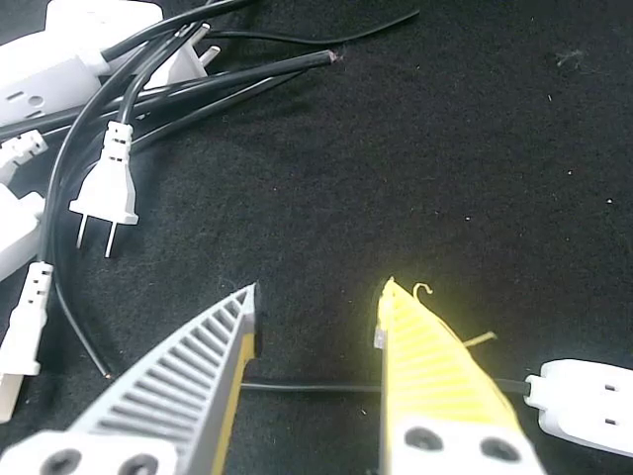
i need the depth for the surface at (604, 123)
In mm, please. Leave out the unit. 239
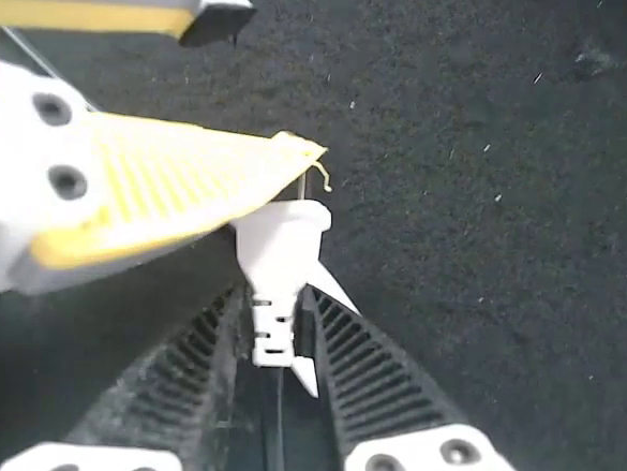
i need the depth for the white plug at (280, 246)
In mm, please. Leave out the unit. 116
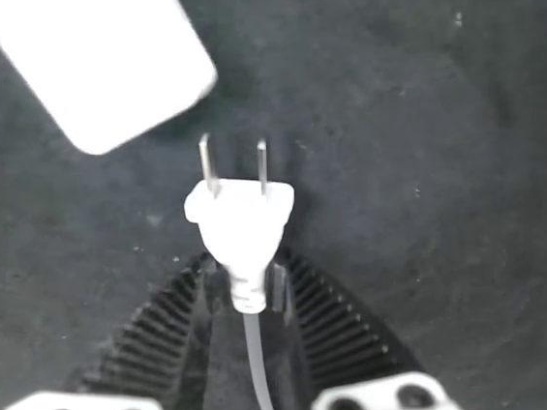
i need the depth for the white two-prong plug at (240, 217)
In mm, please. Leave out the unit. 106
